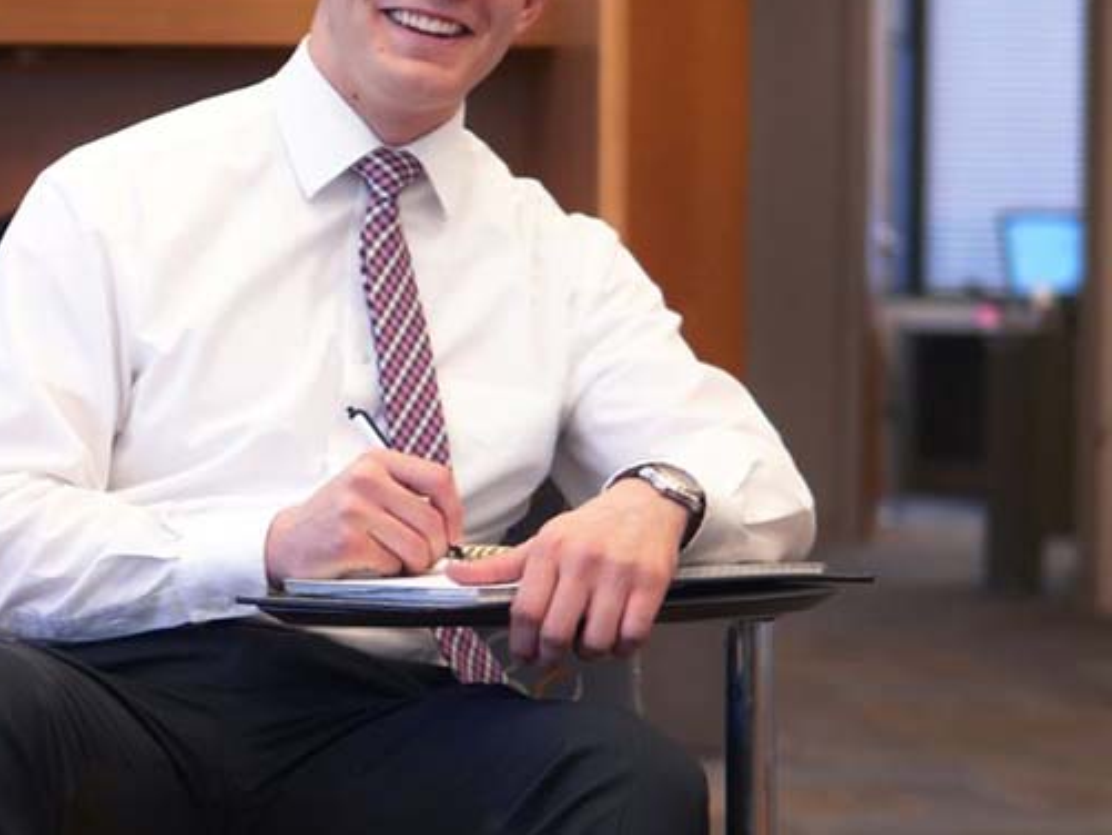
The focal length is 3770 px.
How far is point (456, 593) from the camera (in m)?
2.192
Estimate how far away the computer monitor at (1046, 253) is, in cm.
1014.6
